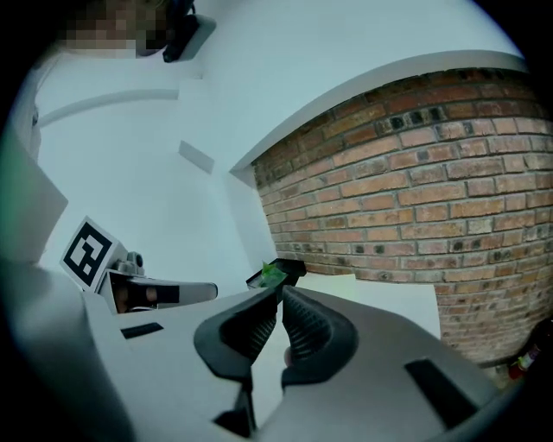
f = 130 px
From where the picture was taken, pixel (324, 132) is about 45.2 cm away.
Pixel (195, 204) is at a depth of 65.1 cm.
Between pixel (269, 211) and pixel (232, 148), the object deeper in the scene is pixel (269, 211).
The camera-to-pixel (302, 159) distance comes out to 55.6 cm.
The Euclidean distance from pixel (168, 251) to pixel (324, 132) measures 91.5 cm.
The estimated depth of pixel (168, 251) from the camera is 54.4 cm.
